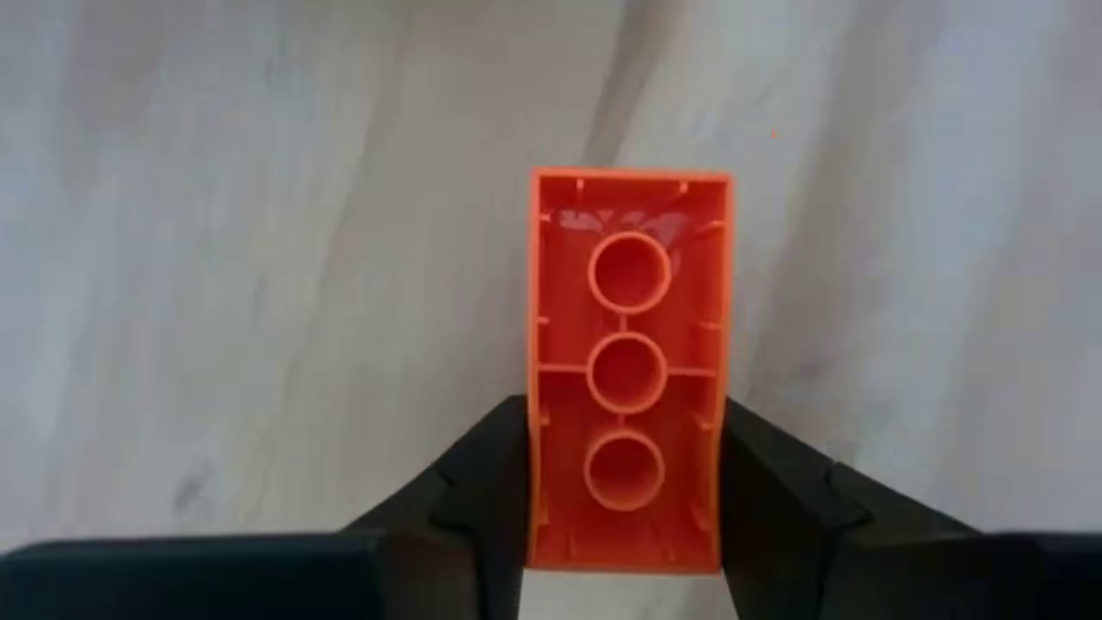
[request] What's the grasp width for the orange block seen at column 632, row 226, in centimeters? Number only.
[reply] 3.1
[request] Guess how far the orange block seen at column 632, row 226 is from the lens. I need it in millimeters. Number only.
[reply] 93
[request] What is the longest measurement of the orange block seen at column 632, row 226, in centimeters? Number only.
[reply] 6.4
